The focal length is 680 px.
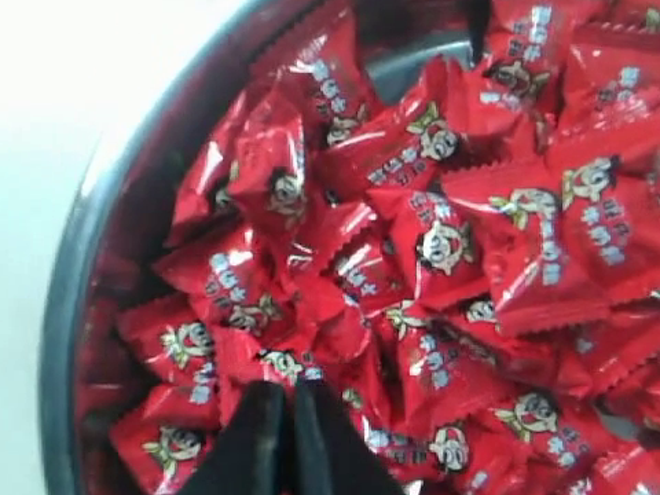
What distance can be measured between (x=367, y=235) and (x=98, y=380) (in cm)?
7.4

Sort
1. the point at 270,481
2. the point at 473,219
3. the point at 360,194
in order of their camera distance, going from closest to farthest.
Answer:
the point at 270,481
the point at 473,219
the point at 360,194

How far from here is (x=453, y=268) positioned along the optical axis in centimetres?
16.2

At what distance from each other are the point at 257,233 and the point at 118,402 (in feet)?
0.180

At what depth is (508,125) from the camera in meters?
0.166

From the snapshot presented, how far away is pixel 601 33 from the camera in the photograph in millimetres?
169

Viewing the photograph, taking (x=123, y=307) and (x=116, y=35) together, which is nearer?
(x=123, y=307)

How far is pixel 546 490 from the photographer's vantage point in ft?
0.554

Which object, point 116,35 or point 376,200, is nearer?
point 376,200

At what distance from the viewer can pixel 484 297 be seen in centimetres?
15.9

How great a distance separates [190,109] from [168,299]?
0.161ft

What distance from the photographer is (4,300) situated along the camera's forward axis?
19.0 centimetres

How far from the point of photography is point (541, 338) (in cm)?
15.7

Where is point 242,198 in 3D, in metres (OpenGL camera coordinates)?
(-0.019, 0.011, -0.149)

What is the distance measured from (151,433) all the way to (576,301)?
10.4 centimetres

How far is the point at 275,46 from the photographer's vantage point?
168 millimetres

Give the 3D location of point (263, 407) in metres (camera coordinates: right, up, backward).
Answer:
(-0.010, -0.024, -0.102)

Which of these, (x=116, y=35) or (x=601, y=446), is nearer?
(x=601, y=446)

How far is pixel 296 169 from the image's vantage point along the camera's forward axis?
0.157m

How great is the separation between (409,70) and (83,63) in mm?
94

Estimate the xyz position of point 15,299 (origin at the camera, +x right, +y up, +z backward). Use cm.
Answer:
(-9.0, -1.5, -19.0)

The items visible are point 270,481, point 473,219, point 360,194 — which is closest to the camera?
point 270,481

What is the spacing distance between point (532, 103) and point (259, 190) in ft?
0.262
